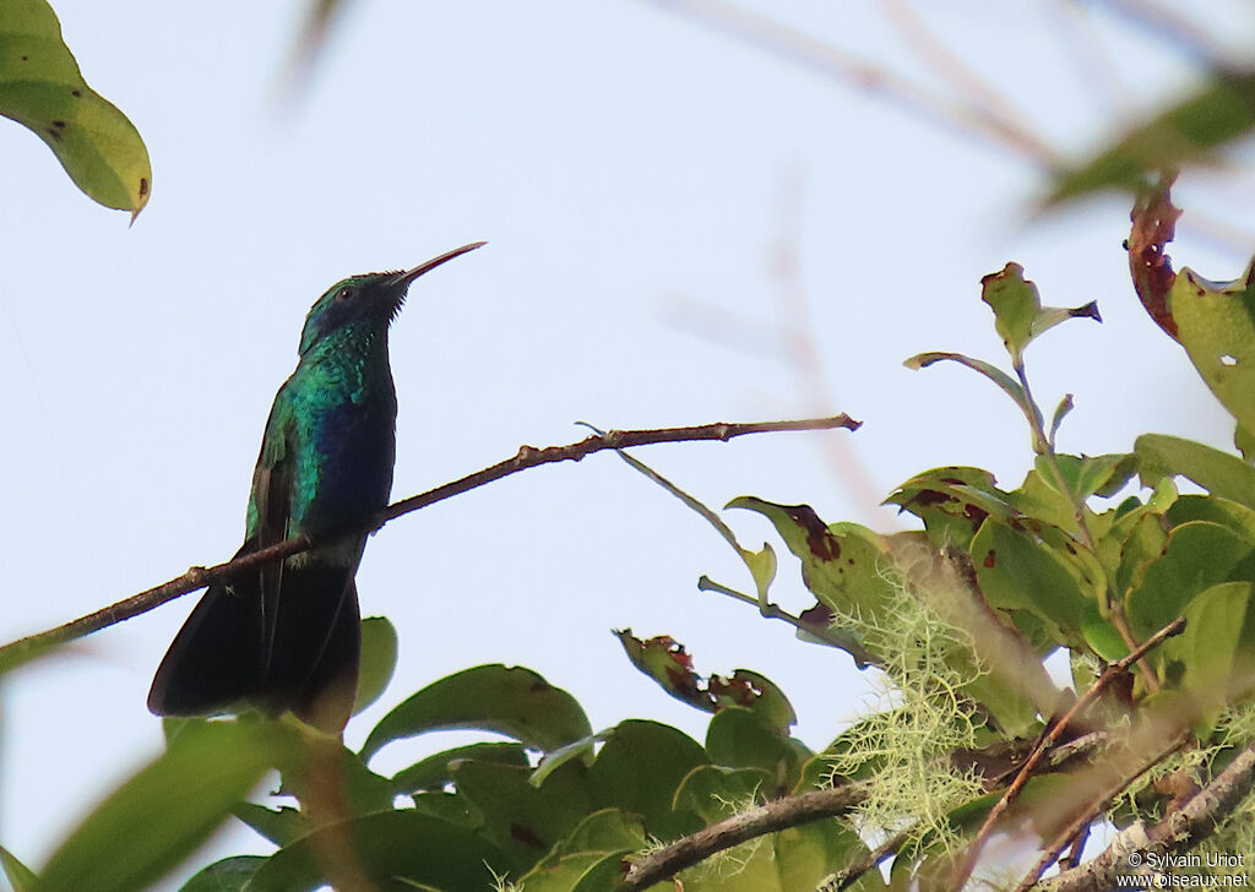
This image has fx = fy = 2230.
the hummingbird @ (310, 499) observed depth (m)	0.512
